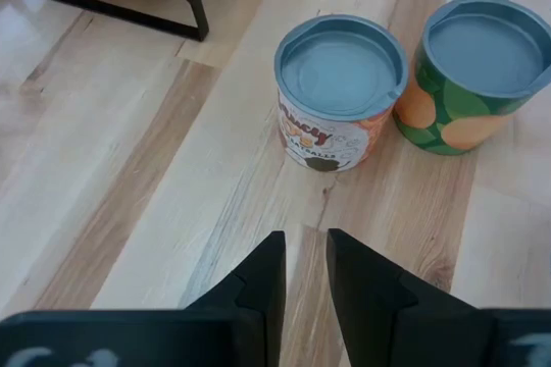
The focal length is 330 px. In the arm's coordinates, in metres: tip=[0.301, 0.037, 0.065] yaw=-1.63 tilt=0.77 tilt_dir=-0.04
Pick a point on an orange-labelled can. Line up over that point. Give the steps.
Orange-labelled can: at (338, 92)
Where the gripper would land: (296, 279)
Gap right in the picture ≈ 0.020 m
Gap up in the picture ≈ 0.081 m
Picture right, in the arm's axes = (cos(yaw), sin(yaw)) = (cos(-1.63), sin(-1.63)) = (-0.059, -0.998)
Picture up, in the arm's axes = (-sin(yaw), cos(yaw)) = (0.998, -0.059)
Move = gap right * picture right + gap up * picture up = 0.020 * (-0.059, -0.998) + 0.081 * (0.998, -0.059) = (0.080, -0.025) m
Target = tip + move = (0.301, 0.037) + (0.080, -0.025) = (0.381, 0.012) m
Length of the move = sqrt(0.080^2 + (-0.025)^2) = 0.084 m
Lined up before moving (within 0.02 m)? 0.084 >= 0.02, so no
